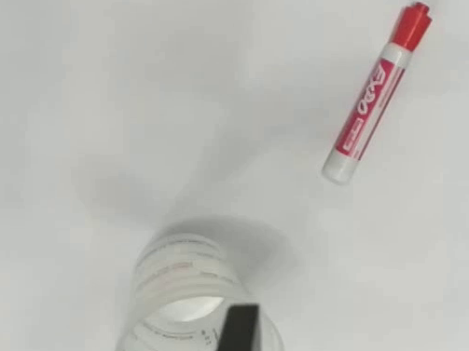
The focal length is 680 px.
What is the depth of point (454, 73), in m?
0.45
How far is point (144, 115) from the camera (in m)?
0.40
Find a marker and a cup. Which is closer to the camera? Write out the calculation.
Marker: at (385, 76), depth ≈ 40.9 cm
Cup: at (186, 286), depth ≈ 35.9 cm
Comparison: 35.9 < 40.9
Closer: cup
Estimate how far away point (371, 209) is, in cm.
47.2
